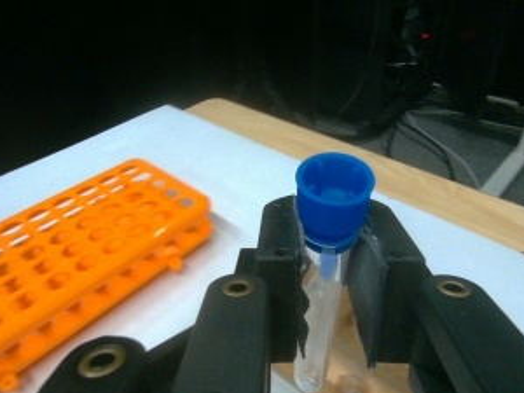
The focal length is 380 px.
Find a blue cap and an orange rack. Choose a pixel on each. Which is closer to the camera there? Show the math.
Blue cap: at (334, 175), depth ≈ 7.4 cm
Orange rack: at (18, 285), depth ≈ 27.4 cm
Depths: 7.4 < 27.4
Closer to the camera: blue cap
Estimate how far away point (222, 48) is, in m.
1.53
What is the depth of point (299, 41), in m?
1.44
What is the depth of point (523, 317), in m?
0.28
